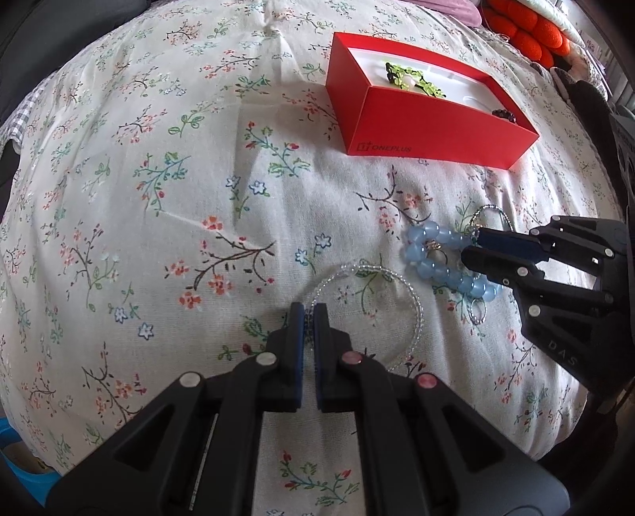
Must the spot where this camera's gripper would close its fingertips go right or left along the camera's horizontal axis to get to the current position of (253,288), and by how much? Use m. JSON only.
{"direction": "left", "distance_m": 0.027}

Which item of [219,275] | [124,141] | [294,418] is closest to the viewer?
[294,418]

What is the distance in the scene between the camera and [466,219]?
0.484 feet

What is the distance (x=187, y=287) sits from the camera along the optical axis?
114 mm

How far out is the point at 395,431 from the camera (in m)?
0.046

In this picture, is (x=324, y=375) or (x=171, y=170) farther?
(x=171, y=170)

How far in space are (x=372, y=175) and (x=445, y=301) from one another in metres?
0.092

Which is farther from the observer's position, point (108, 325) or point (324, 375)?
point (108, 325)

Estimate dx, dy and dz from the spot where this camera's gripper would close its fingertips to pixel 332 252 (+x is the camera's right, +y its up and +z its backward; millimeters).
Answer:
(14, 34, -1)

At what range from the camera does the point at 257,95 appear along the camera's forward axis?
0.535 ft

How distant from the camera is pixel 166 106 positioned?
0.157m

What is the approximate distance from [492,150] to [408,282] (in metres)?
0.142

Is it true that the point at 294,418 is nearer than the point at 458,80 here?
Yes

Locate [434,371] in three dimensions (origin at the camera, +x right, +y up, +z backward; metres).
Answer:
(0.072, -0.069, -0.111)

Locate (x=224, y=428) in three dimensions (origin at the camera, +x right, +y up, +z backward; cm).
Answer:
(-2.1, -4.5, -4.7)

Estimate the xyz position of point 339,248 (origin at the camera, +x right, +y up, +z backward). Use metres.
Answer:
(0.018, 0.001, -0.132)

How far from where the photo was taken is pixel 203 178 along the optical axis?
13.5 centimetres

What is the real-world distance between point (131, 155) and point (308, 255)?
0.506ft

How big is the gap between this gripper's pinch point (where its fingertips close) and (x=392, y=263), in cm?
5.6

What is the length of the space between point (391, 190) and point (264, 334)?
0.378 feet

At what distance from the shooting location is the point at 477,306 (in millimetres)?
128

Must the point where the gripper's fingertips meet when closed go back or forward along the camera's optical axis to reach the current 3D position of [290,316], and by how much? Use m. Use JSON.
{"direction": "back", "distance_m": 0.025}

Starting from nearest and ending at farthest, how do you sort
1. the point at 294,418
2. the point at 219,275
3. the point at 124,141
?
the point at 294,418
the point at 219,275
the point at 124,141

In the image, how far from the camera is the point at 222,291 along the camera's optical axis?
116mm

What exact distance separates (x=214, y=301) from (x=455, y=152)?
195 mm

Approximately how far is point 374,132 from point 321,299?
4.12 inches

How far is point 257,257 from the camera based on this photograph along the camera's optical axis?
0.408ft
